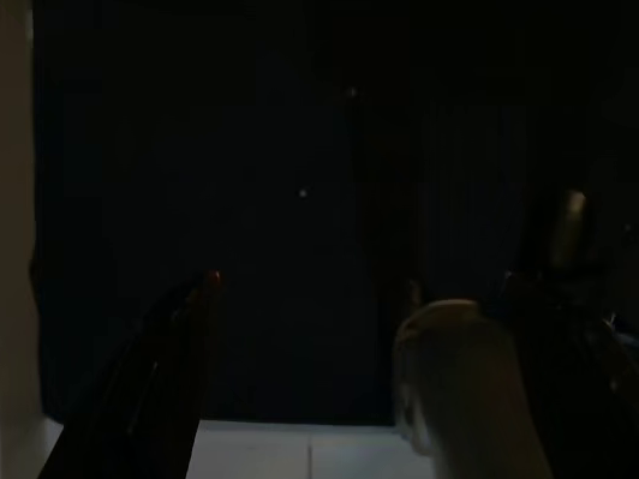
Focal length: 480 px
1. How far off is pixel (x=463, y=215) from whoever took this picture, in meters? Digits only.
0.566
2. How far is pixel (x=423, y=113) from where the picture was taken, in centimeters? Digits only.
55.6
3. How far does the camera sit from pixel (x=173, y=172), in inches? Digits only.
21.8
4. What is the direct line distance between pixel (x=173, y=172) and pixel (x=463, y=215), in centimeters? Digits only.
34.2
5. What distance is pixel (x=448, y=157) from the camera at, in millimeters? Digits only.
561
